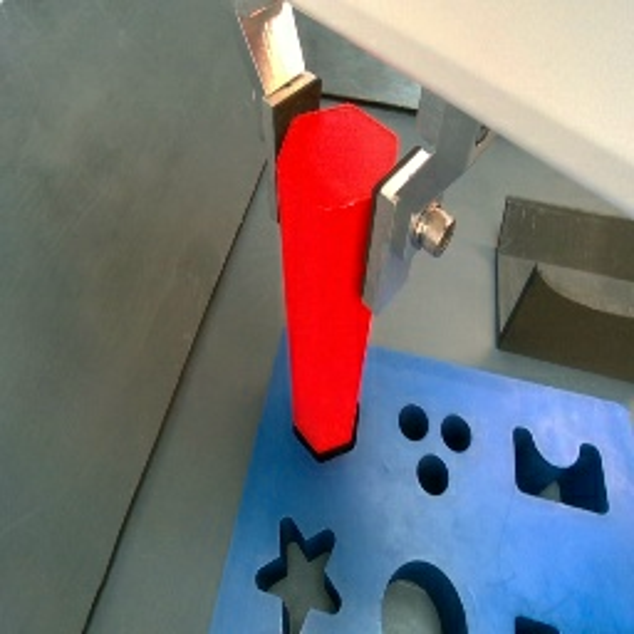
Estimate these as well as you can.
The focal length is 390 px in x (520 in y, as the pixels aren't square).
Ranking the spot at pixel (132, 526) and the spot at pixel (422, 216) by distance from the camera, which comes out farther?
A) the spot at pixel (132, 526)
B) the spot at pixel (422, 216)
A
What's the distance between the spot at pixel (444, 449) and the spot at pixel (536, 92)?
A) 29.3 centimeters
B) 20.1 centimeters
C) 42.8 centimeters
B
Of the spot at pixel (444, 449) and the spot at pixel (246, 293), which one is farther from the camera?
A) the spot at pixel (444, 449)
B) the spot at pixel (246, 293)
B
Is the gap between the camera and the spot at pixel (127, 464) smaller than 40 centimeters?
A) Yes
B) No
A
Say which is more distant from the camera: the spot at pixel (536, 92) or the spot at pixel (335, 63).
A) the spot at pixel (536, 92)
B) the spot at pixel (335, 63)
B
